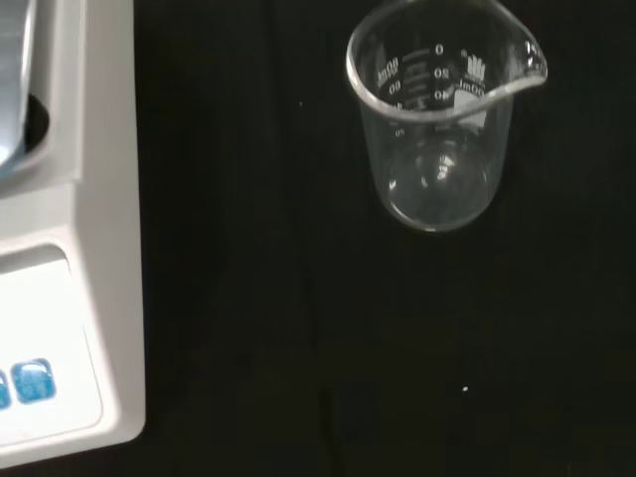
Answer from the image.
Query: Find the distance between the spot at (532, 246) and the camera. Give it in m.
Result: 0.231
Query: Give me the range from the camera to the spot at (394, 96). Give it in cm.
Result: 21.2
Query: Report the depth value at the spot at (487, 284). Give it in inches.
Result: 8.9
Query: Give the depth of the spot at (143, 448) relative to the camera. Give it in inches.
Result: 8.6
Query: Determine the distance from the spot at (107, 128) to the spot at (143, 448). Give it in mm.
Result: 122
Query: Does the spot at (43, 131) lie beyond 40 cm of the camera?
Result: No
